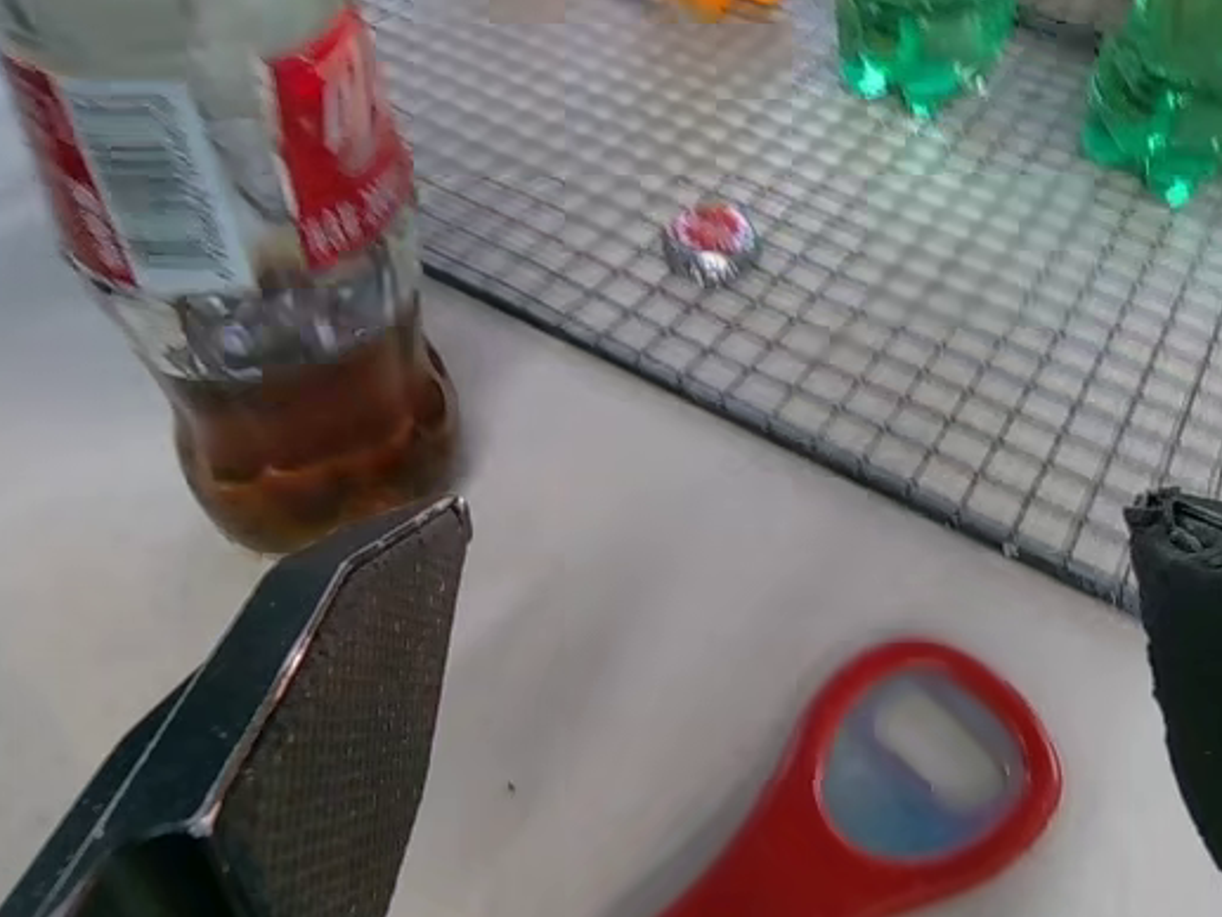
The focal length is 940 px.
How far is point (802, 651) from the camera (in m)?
0.19
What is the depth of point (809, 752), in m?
0.17
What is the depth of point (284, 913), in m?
0.06
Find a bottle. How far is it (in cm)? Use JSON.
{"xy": [183, 43], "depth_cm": 12.6}
